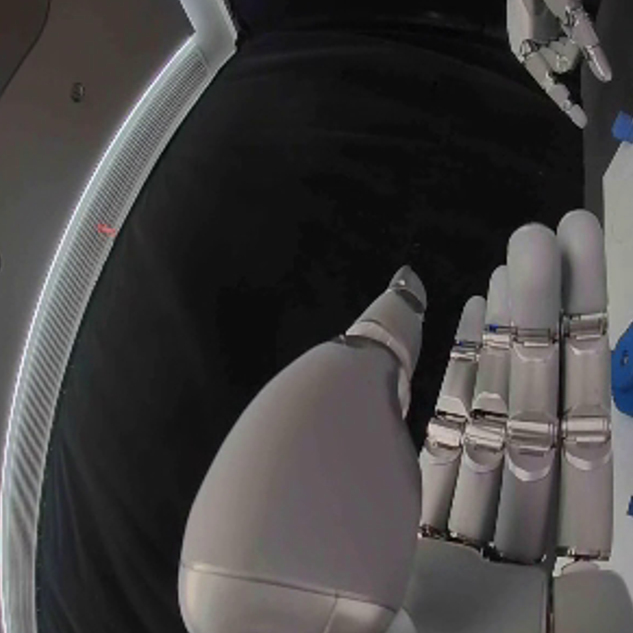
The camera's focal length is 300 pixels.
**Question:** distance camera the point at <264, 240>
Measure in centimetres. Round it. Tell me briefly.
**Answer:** The point at <264, 240> has a depth from the camera of 81 centimetres.

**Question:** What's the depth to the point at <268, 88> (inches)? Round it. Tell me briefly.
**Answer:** Measured from the camera, the point at <268, 88> is 42 inches away.

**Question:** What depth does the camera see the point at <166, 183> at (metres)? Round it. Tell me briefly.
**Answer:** The point at <166, 183> sits 1.11 metres from the camera.

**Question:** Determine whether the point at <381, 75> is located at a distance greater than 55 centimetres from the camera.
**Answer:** yes

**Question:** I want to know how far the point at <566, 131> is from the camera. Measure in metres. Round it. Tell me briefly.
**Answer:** Looking through the camera, the point at <566, 131> is about 0.63 metres away.

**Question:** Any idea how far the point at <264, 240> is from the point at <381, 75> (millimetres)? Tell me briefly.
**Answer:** The distance from the point at <264, 240> to the point at <381, 75> is 603 millimetres.

